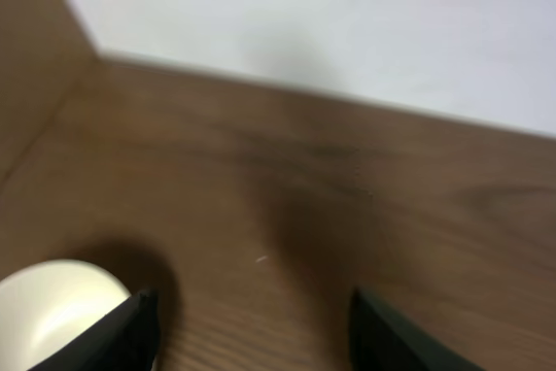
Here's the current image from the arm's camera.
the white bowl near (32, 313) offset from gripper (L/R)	Left: 18.7 centimetres
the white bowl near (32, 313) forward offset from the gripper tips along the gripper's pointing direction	13.9 centimetres
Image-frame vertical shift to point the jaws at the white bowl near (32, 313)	Down
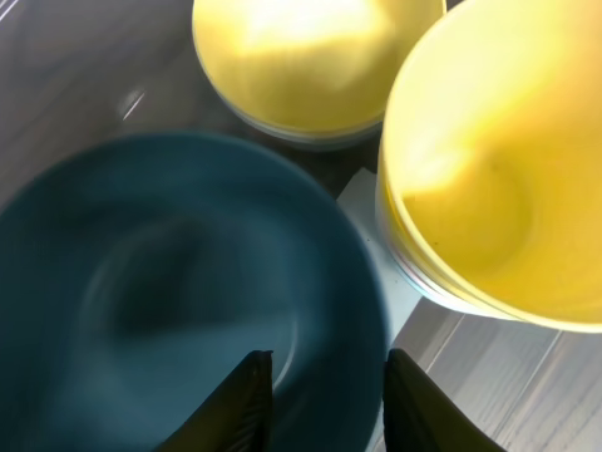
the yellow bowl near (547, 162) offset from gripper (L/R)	Right: 8.3 centimetres
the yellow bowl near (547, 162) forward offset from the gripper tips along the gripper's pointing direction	7.1 centimetres
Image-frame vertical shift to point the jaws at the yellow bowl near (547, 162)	Up
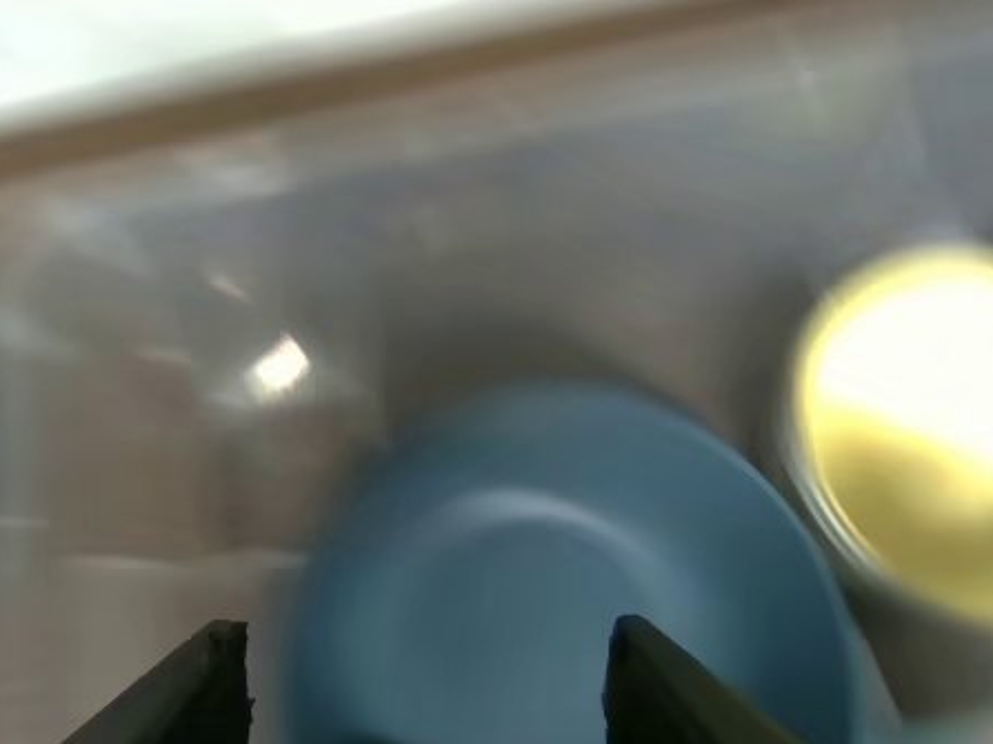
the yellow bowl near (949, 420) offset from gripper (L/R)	Right: 20.6 centimetres
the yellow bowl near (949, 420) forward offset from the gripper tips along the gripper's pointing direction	17.1 centimetres
